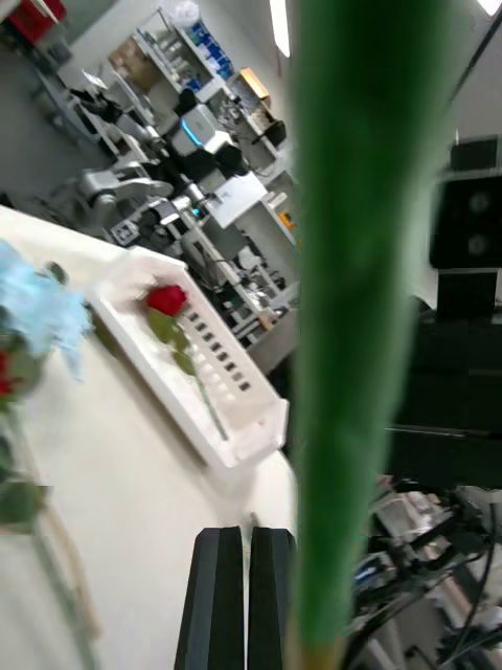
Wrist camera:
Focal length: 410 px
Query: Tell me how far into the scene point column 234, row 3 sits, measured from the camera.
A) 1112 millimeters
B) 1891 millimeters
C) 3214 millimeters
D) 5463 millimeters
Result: D)
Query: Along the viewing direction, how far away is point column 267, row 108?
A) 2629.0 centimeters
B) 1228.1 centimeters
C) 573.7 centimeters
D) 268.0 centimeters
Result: C)
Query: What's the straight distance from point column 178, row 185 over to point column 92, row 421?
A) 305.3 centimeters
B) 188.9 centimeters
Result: B)
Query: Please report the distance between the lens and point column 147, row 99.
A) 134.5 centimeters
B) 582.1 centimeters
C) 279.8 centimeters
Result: B)
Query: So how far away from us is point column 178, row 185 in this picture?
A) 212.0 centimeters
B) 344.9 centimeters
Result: A)
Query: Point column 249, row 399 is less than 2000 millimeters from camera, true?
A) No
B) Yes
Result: B)
